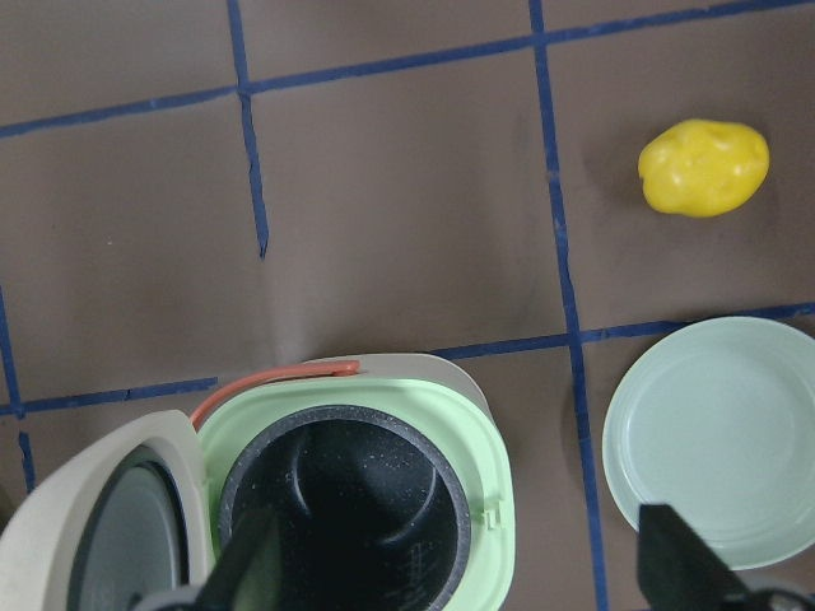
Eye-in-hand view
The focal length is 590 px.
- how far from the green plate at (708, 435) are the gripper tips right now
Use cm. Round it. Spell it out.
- Thirty-nine centimetres.
